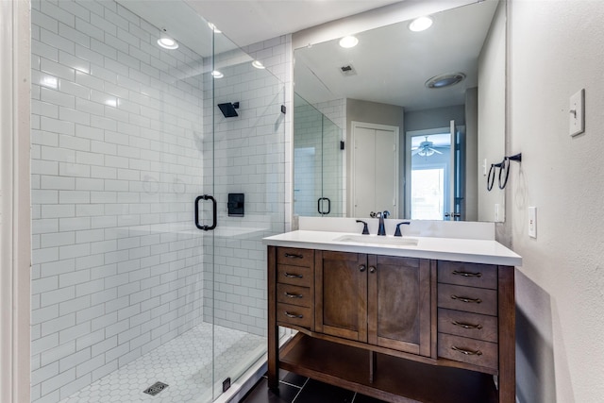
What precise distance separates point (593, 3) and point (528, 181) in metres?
0.72

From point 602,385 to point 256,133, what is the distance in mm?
2271

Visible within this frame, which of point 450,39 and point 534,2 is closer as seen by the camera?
point 534,2

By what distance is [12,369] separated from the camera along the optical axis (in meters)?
0.47

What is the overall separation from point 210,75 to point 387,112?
165 centimetres

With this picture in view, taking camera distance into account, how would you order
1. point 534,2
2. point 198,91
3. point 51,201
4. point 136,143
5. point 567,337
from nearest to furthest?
point 567,337 < point 534,2 < point 51,201 < point 136,143 < point 198,91

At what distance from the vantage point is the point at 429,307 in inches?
50.5

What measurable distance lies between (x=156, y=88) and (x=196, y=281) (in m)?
1.71

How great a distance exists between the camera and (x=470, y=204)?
68.1 inches

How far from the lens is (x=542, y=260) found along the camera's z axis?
1.14 m

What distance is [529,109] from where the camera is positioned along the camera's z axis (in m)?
1.27

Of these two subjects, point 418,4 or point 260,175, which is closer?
point 418,4

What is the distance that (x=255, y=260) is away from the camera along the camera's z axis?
232 cm

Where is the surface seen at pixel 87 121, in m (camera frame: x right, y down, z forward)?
(-1.39, -0.52, 1.79)

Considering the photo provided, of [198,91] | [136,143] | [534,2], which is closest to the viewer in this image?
[534,2]

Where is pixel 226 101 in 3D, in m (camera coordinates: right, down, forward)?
(-0.64, -0.86, 2.35)

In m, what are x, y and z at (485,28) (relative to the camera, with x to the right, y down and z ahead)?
(1.14, -1.07, 1.71)

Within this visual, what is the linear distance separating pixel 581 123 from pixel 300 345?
1787 mm

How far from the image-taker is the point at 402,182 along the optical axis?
1908 mm

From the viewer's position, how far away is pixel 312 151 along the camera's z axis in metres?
2.30

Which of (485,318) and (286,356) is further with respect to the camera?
(286,356)

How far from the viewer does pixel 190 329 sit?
2412mm

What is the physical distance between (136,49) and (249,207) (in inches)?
58.2
